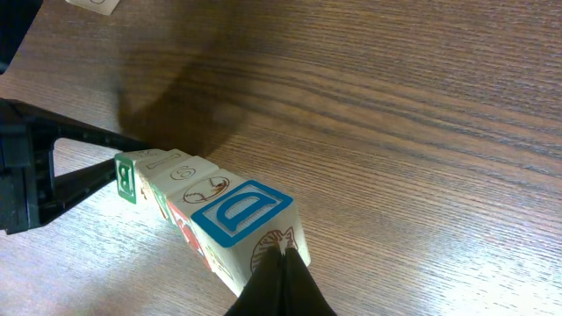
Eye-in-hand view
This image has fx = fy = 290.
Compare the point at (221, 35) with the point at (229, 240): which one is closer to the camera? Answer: The point at (229, 240).
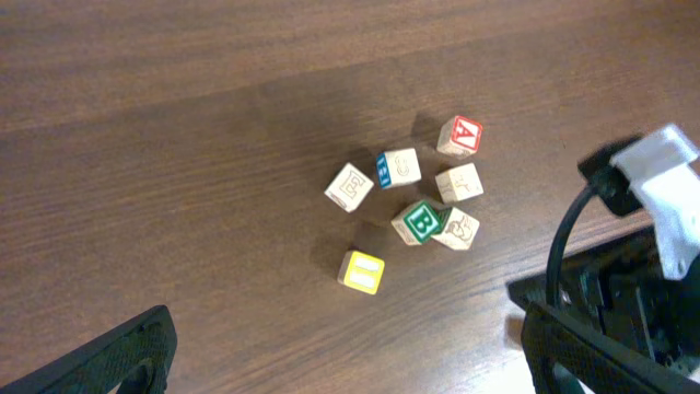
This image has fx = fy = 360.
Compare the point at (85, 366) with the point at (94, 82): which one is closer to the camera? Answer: The point at (85, 366).
